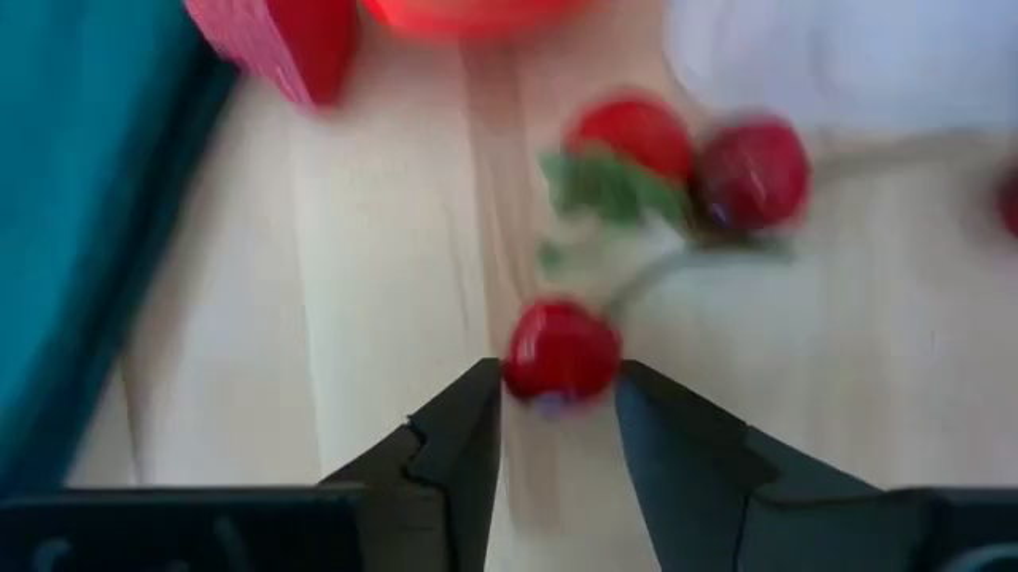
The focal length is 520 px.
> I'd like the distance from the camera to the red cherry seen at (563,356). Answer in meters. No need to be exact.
roughly 0.10 m
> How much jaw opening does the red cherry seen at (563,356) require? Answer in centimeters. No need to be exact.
roughly 2 cm
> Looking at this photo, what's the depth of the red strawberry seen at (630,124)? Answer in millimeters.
roughly 94 mm
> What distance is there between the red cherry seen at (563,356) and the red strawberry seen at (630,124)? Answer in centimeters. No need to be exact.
roughly 5 cm
